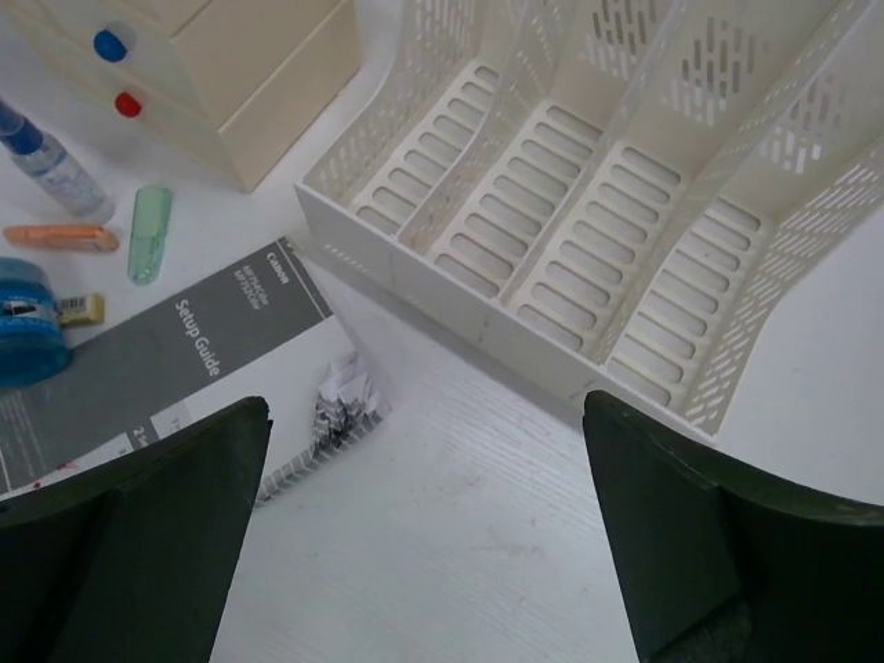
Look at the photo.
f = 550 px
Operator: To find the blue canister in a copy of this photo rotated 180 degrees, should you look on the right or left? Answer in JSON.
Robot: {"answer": "right"}
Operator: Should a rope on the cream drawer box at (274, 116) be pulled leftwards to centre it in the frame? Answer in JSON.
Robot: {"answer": "no"}
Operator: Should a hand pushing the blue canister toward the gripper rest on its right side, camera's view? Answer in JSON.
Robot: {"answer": "no"}
